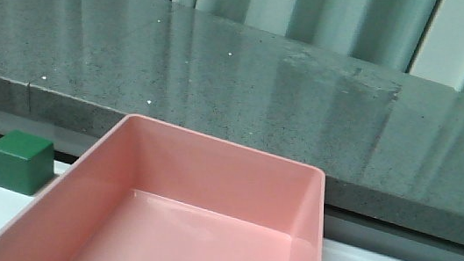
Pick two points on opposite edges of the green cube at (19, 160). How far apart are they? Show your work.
Physical span ≈ 6.7 cm
Endpoints: (11, 189), (28, 133)
Span in pixels = sqrt((28 - 11)^2 + (189 - 133)^2) = 59 px
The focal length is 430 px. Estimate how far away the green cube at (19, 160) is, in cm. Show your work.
Depth = focal length * physical span / span in pixels = 430 * 6.7 / 59 = 48.8 cm
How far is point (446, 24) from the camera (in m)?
1.023
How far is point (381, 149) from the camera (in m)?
0.634
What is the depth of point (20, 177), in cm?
49.1
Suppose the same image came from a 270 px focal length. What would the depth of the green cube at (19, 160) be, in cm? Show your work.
Depth = focal length * physical span / span in pixels = 270 * 6.7 / 59 = 30.7 cm
